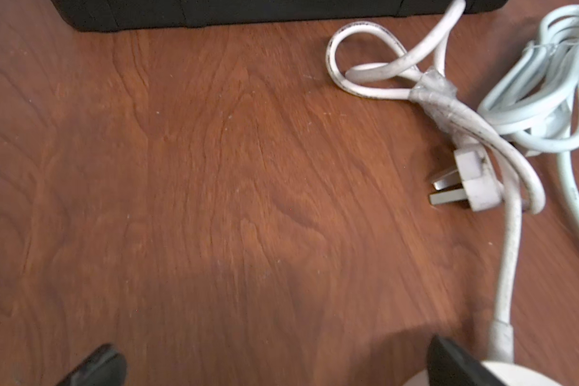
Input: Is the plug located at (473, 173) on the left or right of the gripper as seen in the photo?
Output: Right.
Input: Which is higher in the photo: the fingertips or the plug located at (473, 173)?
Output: The plug located at (473, 173).
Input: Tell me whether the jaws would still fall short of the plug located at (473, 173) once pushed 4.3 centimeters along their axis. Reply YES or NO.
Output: YES.
